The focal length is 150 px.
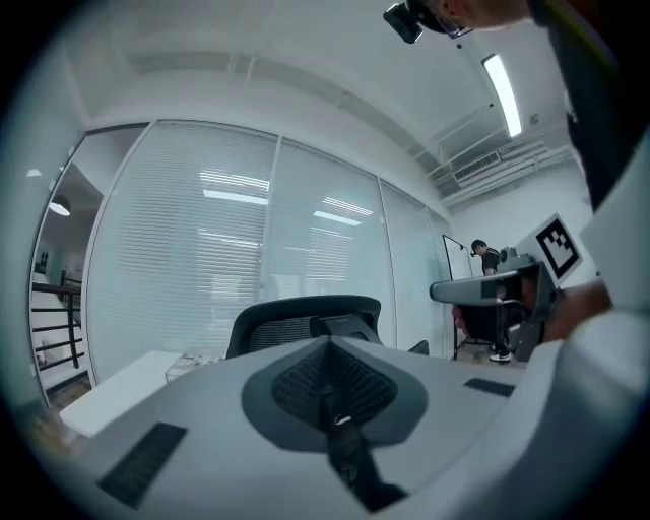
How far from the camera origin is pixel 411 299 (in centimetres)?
138.0

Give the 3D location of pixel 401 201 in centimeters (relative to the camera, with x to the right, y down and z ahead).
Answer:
(91.2, -70.0, 165.2)

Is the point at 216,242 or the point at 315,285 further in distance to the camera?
the point at 315,285

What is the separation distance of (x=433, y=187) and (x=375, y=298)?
261.9 cm

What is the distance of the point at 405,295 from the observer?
1345mm

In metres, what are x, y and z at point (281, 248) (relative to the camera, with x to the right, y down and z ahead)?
(-0.262, -0.072, 0.904)

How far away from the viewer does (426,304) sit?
59.00 inches

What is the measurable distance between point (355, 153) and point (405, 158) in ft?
4.074

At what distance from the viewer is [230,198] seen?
0.798 meters

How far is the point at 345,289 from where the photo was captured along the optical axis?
41.47 inches

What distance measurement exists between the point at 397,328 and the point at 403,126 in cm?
269.1

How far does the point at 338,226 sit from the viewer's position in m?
1.134

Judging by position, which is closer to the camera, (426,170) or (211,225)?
(211,225)

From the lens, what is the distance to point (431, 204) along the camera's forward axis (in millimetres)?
2104

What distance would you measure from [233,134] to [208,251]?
2.989 feet

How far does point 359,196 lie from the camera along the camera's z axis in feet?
4.303

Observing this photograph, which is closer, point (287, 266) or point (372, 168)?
point (287, 266)

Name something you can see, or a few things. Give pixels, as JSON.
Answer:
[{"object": "backrest", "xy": [300, 318]}]
